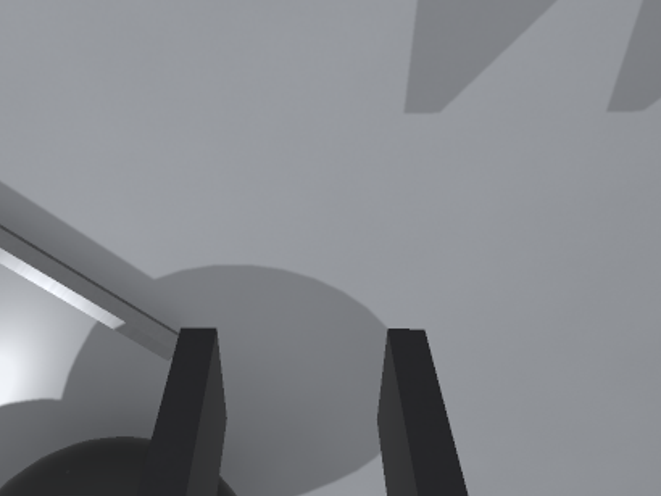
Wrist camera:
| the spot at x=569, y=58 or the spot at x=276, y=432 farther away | the spot at x=276, y=432 |
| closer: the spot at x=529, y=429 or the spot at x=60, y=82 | the spot at x=60, y=82 |
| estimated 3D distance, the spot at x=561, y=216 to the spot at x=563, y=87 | 1 in |
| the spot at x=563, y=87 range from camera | 4 in |
